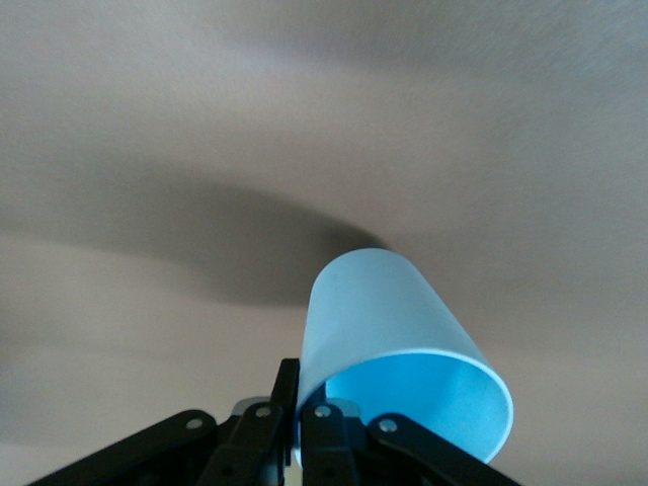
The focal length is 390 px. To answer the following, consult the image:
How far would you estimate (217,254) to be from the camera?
211mm

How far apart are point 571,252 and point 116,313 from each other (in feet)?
0.87

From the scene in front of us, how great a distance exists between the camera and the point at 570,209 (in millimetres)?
194

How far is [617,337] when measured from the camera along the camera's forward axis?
0.25m

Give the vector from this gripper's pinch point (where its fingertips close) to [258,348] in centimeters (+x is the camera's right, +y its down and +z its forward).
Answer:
(-3.5, 0.4, 9.3)

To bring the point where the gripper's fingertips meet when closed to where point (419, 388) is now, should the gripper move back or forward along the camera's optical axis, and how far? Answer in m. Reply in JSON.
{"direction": "forward", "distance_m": 0.021}

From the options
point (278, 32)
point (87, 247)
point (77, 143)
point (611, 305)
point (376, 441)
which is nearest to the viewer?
point (376, 441)

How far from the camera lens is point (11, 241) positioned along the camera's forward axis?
8.05 inches

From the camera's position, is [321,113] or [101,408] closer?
[321,113]

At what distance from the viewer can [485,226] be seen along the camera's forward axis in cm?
20.0

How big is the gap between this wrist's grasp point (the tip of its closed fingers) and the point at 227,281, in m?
0.09

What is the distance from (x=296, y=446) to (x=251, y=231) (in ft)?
0.35

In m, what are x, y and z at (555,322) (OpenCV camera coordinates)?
(0.143, 0.047, 0.243)

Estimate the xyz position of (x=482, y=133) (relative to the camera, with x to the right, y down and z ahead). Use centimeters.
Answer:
(6.8, -5.0, 17.1)

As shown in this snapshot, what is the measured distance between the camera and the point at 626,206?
0.634ft

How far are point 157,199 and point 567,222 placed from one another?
206 millimetres

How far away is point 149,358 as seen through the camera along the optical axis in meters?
0.26

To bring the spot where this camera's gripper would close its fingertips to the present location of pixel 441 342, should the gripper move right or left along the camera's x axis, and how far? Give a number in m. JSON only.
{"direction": "right", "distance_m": 0.047}

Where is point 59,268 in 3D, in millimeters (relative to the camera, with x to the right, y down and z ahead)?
(-149, 12, 216)

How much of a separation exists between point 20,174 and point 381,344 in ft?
0.60

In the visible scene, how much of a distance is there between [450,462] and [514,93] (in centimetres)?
14.2

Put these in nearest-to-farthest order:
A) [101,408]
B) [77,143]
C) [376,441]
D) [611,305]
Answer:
[376,441], [77,143], [611,305], [101,408]

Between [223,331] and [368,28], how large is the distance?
187mm

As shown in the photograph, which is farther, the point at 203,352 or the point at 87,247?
the point at 203,352

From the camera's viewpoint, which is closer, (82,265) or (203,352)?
(82,265)

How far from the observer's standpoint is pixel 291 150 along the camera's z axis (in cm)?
17.6

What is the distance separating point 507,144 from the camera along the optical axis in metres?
0.17
